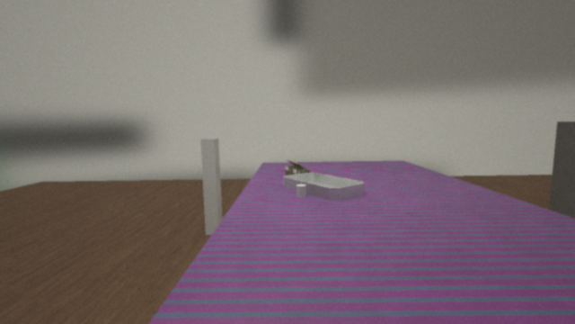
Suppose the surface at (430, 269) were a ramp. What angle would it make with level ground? about 0 deg
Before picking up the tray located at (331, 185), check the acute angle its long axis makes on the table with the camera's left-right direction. about 55 deg
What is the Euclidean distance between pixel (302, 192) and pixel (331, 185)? about 7 inches
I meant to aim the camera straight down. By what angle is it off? about 83 deg
